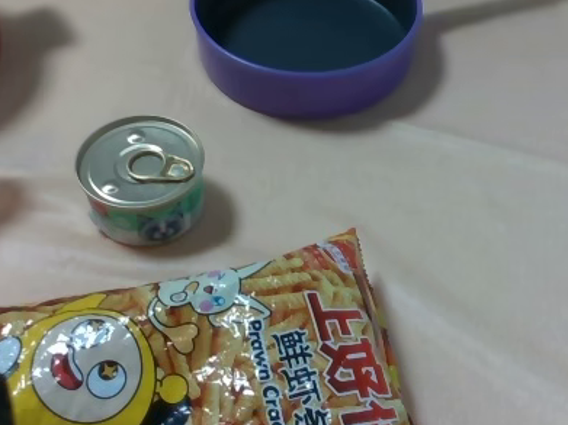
Operator: The spot at x=10, y=273 is how far from the camera? Measure in centimeters.
Robot: 45.5
Operator: The spot at x=23, y=385 is how far from the camera? Measure in centimeters.
Robot: 35.9
Operator: The spot at x=256, y=376 is how far from the camera? Measure in centimeters.
Robot: 35.4
Operator: The spot at x=446, y=322 is how far from the camera? Measure in centimeters.
Robot: 43.3
Operator: The spot at x=266, y=57 is how far from the camera? Measure in centimeters.
Robot: 55.2
